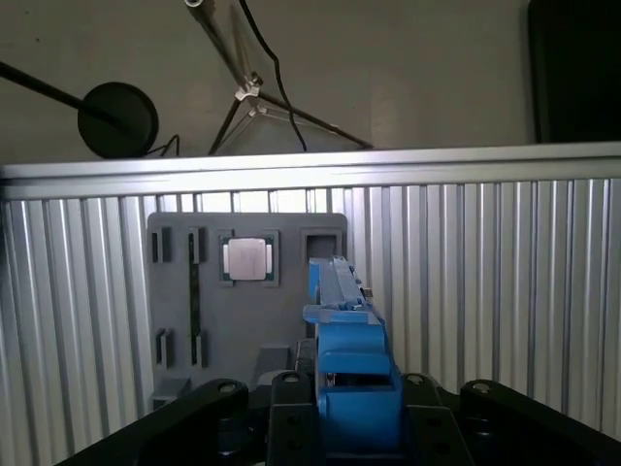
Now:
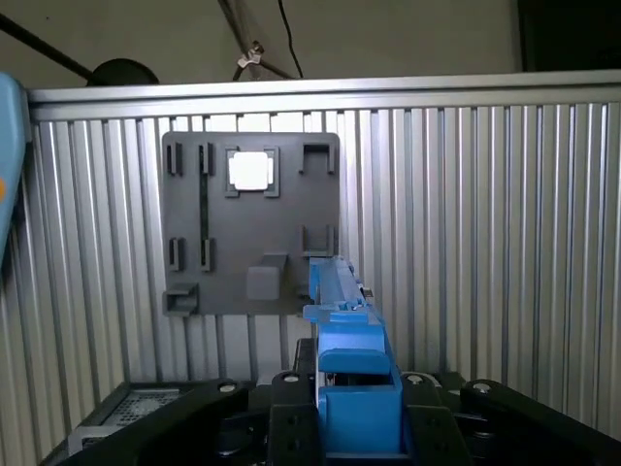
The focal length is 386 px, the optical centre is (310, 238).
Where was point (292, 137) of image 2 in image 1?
[294, 218]
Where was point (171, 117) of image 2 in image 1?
[157, 195]
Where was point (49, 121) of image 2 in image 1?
[22, 200]
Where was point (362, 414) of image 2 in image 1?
moved
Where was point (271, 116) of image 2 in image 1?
[269, 193]
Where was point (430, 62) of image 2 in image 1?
[436, 86]
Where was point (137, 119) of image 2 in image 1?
[119, 197]
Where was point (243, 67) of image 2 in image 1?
[240, 100]
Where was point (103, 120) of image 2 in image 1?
[81, 199]
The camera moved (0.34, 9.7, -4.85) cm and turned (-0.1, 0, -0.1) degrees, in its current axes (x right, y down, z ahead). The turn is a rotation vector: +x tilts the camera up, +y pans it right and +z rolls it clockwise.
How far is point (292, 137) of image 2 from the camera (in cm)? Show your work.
Same point in image 1: (294, 218)
Lens distortion: small
Without the rotation = (294, 218) rotated by (0.1, 0, 0.1) degrees = (294, 217)
Parallax in y = 217 − 137 = 80 px
Pixels from centre = 217 − 238 = -21 px
Depth = (focal length × move down − pixels from centre × move ahead) ÷ parallax = (386 × 9.7 − (-21) × (-4.85)) ÷ 80 = (3744.2 − 101.85) ÷ 80 = 3642.35 ÷ 80 = 45.5 cm
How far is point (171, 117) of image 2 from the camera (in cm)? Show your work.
Same point in image 1: (157, 195)
Lens distortion: small
Without the rotation = (157, 195) rotated by (0.1, 0, 0.1) degrees = (157, 194)
Parallax in y = 194 − 117 = 77 px
Pixels from centre = 194 − 238 = -44 px
Depth = (focal length × move down − pixels from centre × move ahead) ÷ parallax = (386 × 9.7 − (-44) × (-4.85)) ÷ 77 = (3744.2 − 213.4) ÷ 77 = 3530.8 ÷ 77 = 45.9 cm
